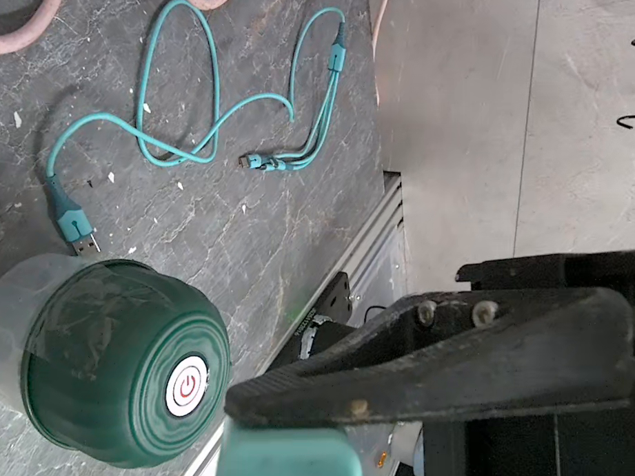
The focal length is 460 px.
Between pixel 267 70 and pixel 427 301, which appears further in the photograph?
pixel 267 70

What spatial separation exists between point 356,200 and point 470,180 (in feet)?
0.644

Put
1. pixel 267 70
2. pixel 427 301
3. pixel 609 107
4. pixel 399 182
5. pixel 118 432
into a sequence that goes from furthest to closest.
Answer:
pixel 399 182 > pixel 609 107 > pixel 267 70 > pixel 118 432 > pixel 427 301

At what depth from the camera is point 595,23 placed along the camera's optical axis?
0.545 m

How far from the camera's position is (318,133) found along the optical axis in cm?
50.5

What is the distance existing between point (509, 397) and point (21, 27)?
26.7 cm

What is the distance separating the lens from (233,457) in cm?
7.4

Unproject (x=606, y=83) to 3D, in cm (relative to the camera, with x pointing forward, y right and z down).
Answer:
(56.7, 33.0, -16.4)

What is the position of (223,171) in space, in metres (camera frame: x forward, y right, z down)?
(0.377, -0.078, -0.049)

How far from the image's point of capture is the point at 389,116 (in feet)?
2.323

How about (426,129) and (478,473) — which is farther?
(426,129)

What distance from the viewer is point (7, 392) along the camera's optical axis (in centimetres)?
20.9

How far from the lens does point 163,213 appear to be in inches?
12.83

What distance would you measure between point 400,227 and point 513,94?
9.60 inches

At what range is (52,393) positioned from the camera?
0.180 meters

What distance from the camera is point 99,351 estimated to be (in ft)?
0.578

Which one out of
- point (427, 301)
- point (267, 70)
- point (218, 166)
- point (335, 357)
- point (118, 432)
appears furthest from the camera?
point (267, 70)

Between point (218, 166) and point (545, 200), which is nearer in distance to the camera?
point (218, 166)

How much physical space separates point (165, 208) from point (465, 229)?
1.782 ft

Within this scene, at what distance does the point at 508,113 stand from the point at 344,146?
0.231 metres

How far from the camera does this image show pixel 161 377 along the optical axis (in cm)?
18.8

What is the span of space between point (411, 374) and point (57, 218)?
9.42 inches

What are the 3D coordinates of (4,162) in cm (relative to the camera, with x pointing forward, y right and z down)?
(22.9, -15.9, -3.5)
